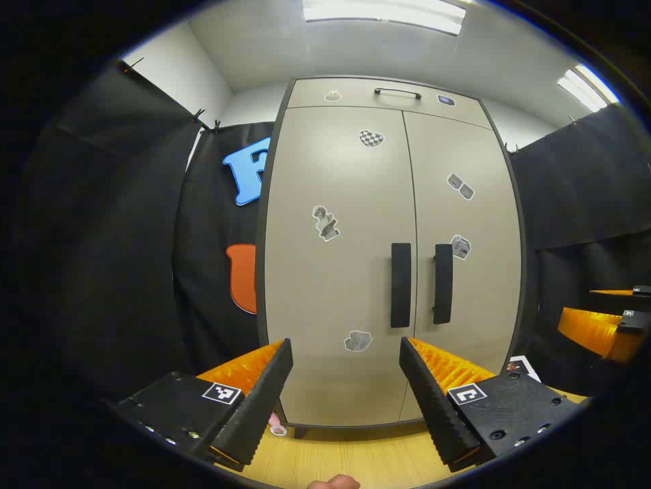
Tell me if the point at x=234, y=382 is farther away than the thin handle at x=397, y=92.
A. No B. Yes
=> A
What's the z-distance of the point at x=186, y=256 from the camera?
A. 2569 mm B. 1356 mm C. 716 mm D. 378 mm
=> C
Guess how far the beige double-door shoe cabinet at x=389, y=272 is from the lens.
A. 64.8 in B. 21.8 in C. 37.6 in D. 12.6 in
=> D
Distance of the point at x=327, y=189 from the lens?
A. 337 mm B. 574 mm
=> A
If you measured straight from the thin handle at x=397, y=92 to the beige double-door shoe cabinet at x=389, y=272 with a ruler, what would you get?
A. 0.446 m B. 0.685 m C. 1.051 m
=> A
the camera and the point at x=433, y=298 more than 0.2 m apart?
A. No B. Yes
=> B
